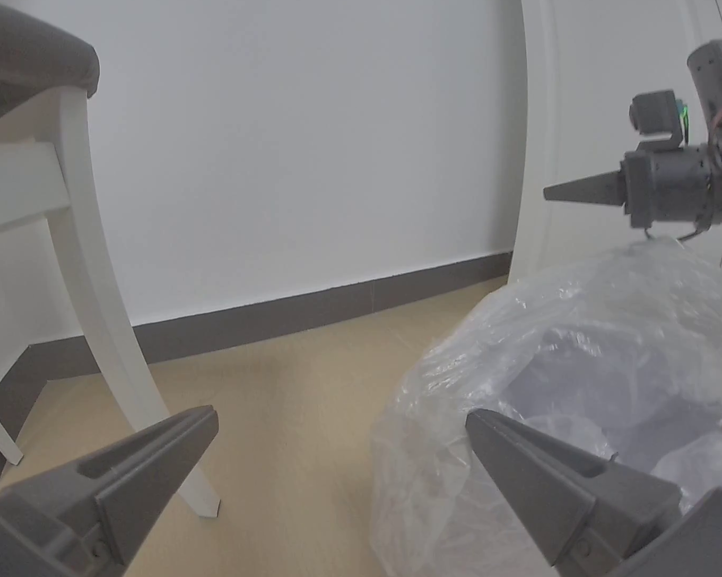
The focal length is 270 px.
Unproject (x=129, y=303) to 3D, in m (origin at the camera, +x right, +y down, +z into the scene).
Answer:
(-0.437, 0.033, 0.415)

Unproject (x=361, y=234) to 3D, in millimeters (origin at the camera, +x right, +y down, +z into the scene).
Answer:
(2, -122, 613)

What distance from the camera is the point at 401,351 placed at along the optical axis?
0.566m

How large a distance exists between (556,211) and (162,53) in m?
0.764

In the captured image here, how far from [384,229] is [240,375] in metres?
0.446

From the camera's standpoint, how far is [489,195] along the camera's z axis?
77.1cm

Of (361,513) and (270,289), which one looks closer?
(361,513)

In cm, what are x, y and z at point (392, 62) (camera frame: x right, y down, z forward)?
(7.9, -48.9, 48.8)

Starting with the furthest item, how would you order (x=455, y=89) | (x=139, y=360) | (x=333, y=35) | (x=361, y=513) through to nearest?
(x=455, y=89), (x=333, y=35), (x=361, y=513), (x=139, y=360)

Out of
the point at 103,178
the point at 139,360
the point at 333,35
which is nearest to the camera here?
the point at 139,360

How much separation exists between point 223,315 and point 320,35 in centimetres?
59.6

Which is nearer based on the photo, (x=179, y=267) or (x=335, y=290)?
(x=179, y=267)

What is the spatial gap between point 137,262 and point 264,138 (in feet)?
1.075

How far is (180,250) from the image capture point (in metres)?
0.435

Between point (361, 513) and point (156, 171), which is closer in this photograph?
point (361, 513)

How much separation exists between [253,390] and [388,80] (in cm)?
67.6

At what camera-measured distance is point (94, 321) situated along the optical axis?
0.422ft

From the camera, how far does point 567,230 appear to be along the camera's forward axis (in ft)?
1.470

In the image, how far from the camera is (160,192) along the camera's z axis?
1.251ft

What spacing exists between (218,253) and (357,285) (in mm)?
326

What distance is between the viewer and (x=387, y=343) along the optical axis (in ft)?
1.936

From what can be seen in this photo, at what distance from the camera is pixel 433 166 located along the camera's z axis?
2.099ft

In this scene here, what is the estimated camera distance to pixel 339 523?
25.2 cm
